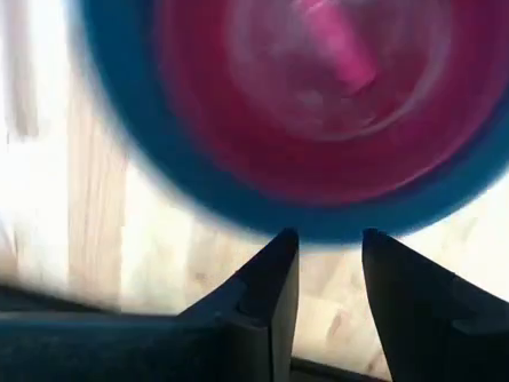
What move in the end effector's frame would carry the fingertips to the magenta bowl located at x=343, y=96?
Right: 0.023 m, up: 0.026 m, forward: 0.134 m
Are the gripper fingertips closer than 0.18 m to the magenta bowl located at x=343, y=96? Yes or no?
Yes
